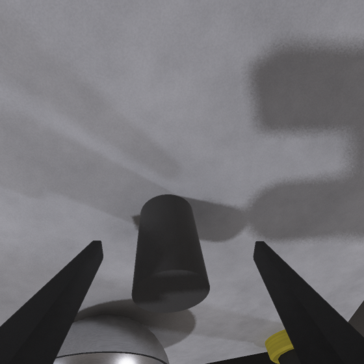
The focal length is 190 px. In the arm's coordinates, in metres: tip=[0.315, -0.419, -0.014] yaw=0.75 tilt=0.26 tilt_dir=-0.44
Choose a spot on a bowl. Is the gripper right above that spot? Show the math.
Bowl: pixel (110, 341)
Where the gripper would land: (174, 214)
Offset right in the picture ≈ -0.059 m
Offset up in the picture ≈ -0.108 m
Picture right, in the arm's axes = (cos(yaw), sin(yaw)) = (cos(0.75), sin(0.75)) = (0.732, 0.682)
Picture up, in the arm's axes = (-sin(yaw), cos(yaw)) = (-0.682, 0.732)
Move = offset right × picture right + offset up × picture up = -0.059 × (0.732, 0.682) + (-0.108) × (-0.682, 0.732) = (0.030, -0.119) m
New position = tip + move = (0.315, -0.419) + (0.030, -0.119) = (0.345, -0.538) m
Distance to move = √(0.030² + (-0.119)²) = 0.123 m
Lined up (within 0.02 m)? 0.123 ≥ 0.02, so no
